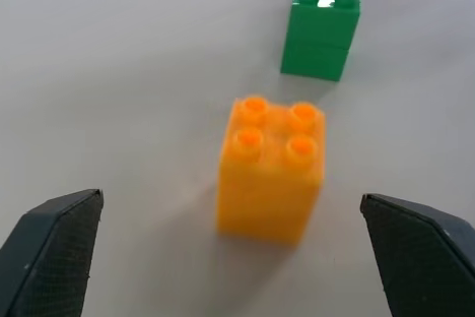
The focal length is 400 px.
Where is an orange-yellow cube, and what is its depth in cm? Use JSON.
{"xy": [271, 169], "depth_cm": 13.1}
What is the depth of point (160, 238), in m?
0.154
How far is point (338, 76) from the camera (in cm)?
22.3
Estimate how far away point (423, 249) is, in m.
0.075
